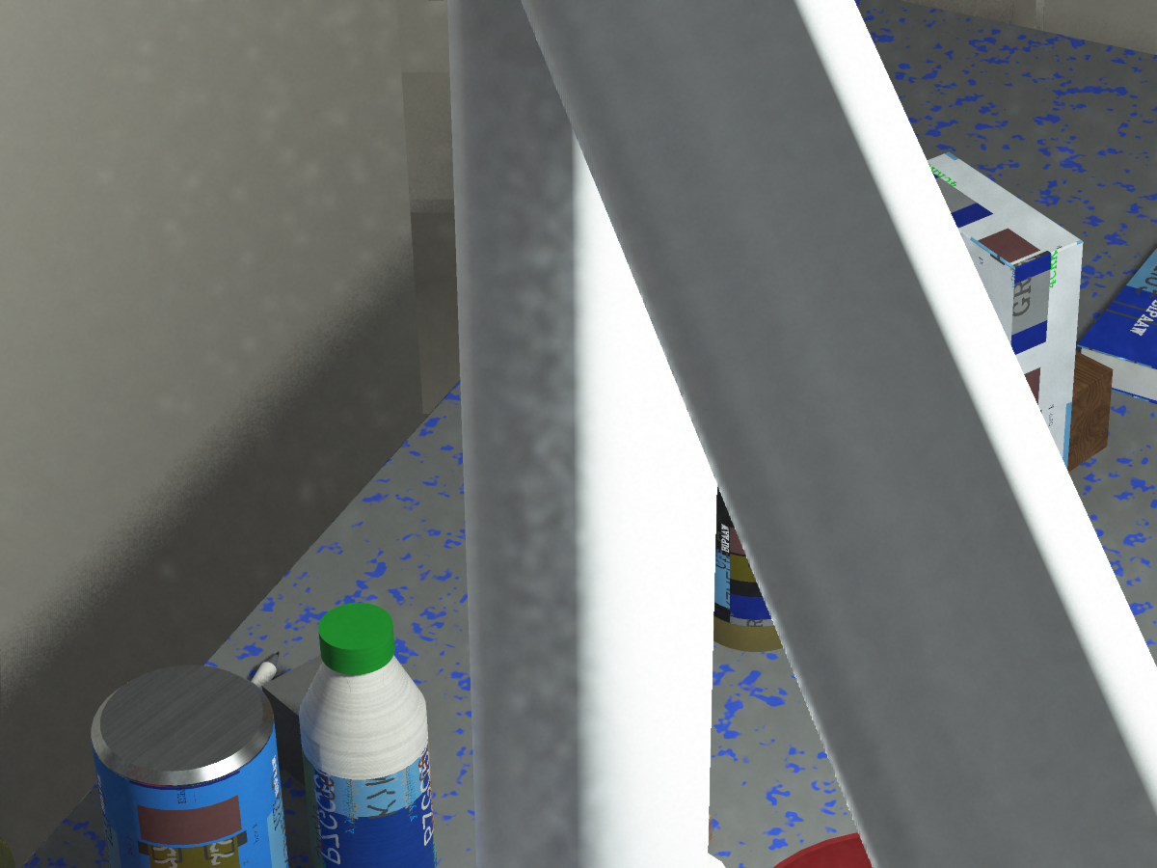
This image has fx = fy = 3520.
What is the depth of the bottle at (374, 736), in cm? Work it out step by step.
Physical span ~ 5.1 cm
Opposite edges: (301, 741), (427, 733)
Span in pixels = sqrt((427 - 301)**2 + (741 - 733)**2) = 126 px
Distance = focal length * physical span / span in pixels = 3520 * 5.1 / 126 = 142.5 cm
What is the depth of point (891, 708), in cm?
77.3
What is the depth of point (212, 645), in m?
2.297
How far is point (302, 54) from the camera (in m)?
2.209
